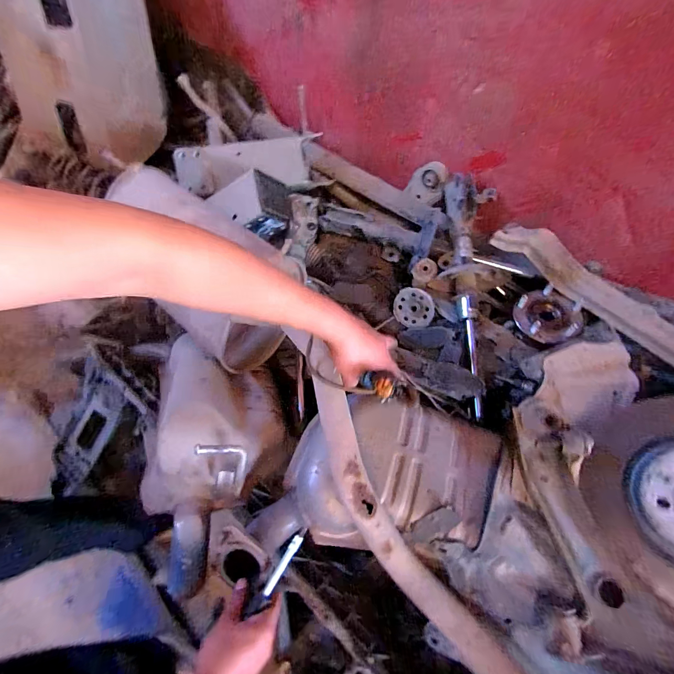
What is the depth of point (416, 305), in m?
0.845
